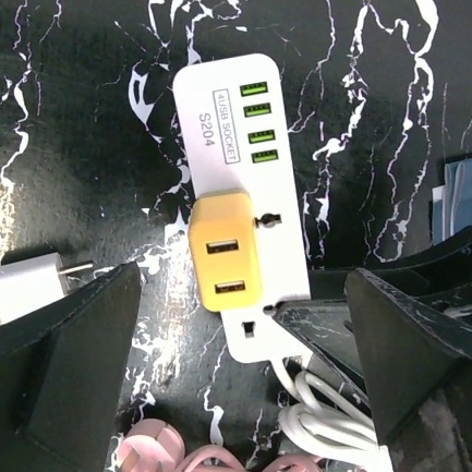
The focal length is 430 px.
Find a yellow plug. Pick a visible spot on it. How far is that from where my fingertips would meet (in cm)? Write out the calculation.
Where the fingertips would meet: at (245, 274), depth ≈ 14.9 cm
Yellow plug: at (221, 226), depth ≈ 16.4 cm
Forward = object depth - fingertip depth = 16.4 - 14.9 = 1.5 cm
Right of the fingertips ≈ -0.9 cm
Down from the fingertips ≈ -1.6 cm
Total distance = √(forward² + right² + down²) = √(1.5² + (-0.9)² + (-1.6)²) = 2.4 cm
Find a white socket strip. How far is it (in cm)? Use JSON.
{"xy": [217, 128], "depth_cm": 19.9}
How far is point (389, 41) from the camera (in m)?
0.26
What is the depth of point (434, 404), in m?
0.08
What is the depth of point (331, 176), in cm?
26.4
